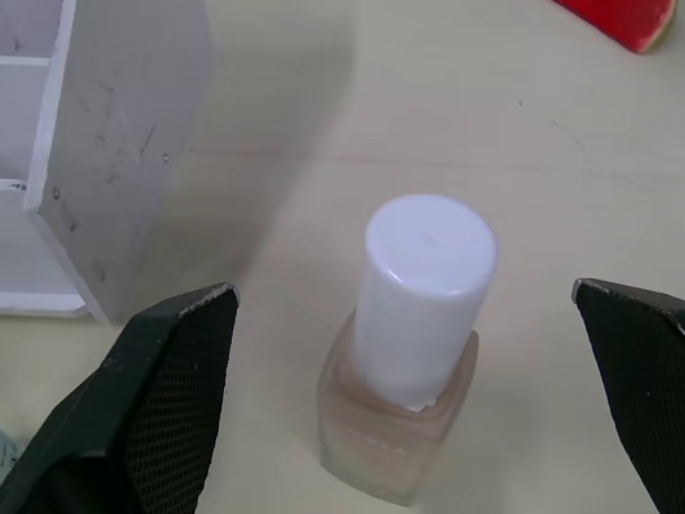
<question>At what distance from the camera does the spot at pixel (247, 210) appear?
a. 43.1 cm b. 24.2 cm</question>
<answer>b. 24.2 cm</answer>
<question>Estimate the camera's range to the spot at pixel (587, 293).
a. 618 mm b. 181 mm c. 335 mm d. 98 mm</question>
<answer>d. 98 mm</answer>
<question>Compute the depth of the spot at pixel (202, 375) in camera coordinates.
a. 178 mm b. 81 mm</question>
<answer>b. 81 mm</answer>
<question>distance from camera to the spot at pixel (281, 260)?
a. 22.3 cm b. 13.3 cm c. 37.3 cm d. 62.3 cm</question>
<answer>a. 22.3 cm</answer>
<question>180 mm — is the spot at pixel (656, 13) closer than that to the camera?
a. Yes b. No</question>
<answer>b. No</answer>
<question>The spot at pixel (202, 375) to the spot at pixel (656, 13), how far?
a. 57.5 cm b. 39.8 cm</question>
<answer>b. 39.8 cm</answer>
